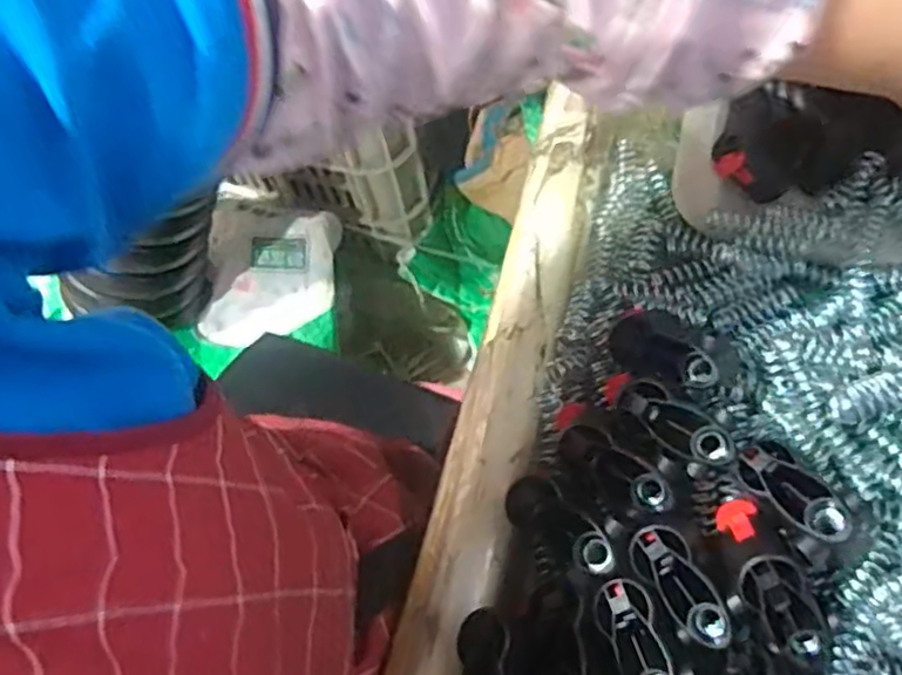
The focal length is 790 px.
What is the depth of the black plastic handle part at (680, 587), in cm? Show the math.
Edges: (638, 529), (728, 646)
Actual size: about 6.9 cm
Size in the image = sqrt((728 - 638)^2 + (646 - 529)^2) = 148 px
Depth = focal length * actual size / size in the image = 790 * 6.9 / 148 = 36.8 cm
